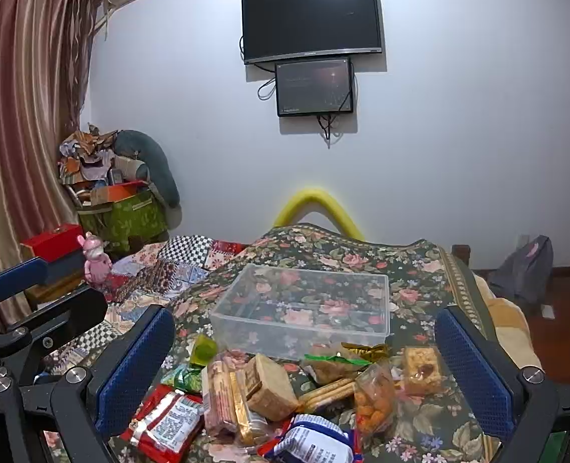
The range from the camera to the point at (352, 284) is 52 centimeters.
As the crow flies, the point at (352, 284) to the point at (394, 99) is 123 centimeters.
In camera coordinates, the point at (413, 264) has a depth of 72 centimeters.
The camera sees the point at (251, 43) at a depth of 141 centimeters.
